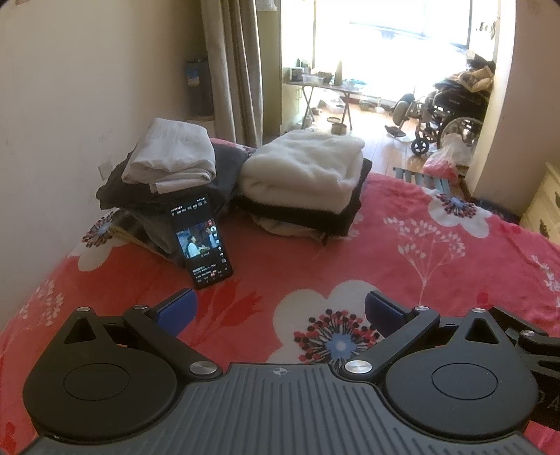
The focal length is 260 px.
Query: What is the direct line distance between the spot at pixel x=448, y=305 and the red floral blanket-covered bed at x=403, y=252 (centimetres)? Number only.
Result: 14.6
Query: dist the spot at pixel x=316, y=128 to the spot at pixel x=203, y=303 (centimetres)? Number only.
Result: 212.2
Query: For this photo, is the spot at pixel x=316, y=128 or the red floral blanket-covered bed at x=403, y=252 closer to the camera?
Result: red floral blanket-covered bed at x=403, y=252
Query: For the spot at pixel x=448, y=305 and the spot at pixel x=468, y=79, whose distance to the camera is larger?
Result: spot at pixel x=468, y=79
